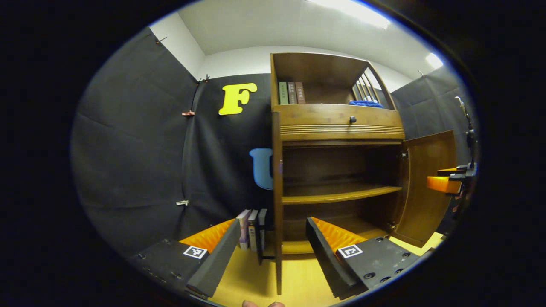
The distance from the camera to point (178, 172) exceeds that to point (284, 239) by 216 mm.
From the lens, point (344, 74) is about 649 mm away.
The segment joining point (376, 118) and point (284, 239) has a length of 740 mm.
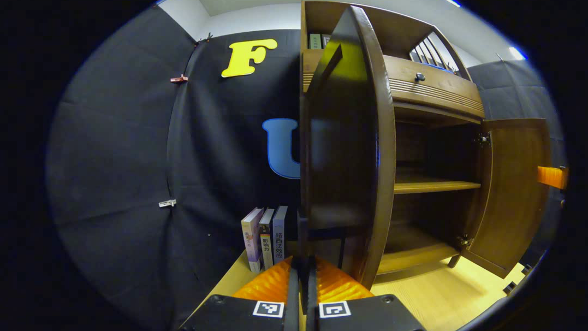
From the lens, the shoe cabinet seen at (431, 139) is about 603 mm away.
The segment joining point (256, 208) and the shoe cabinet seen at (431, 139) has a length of 836 mm.
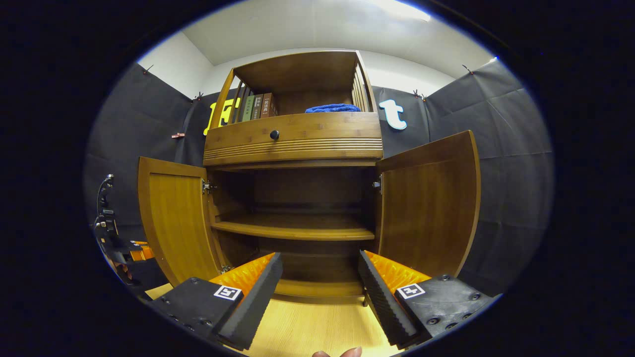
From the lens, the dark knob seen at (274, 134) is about 387 mm away.
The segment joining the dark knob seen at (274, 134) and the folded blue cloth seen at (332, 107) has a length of 244 mm.
